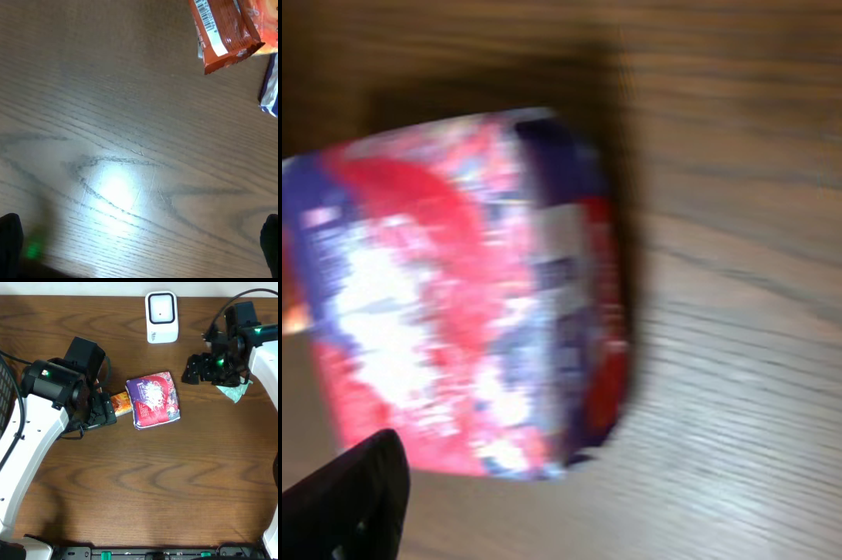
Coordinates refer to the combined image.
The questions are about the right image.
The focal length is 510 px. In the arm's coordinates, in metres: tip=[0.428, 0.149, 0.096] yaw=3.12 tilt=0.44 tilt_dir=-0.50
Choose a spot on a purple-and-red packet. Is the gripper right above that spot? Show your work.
Purple-and-red packet: pixel (456, 296)
Where the gripper would land: (723, 313)
Error right in the picture ≈ -0.073 m
Error up in the picture ≈ 0.013 m
Picture right, in the arm's axes = (cos(yaw), sin(yaw)) = (cos(3.12), sin(3.12)) = (-1.000, 0.022)
Picture up, in the arm's axes = (-sin(yaw), cos(yaw)) = (-0.022, -1.000)
Move = error right * picture right + error up * picture up = -0.073 * (-1.000, 0.022) + 0.013 * (-0.022, -1.000) = (0.073, -0.015) m
Goal = tip + move = (0.428, 0.149) + (0.073, -0.015) = (0.501, 0.134) m
Length of the move = sqrt(0.073^2 + (-0.015)^2) = 0.075 m
Lined up (within 0.02 m)? 0.075 >= 0.02, so no
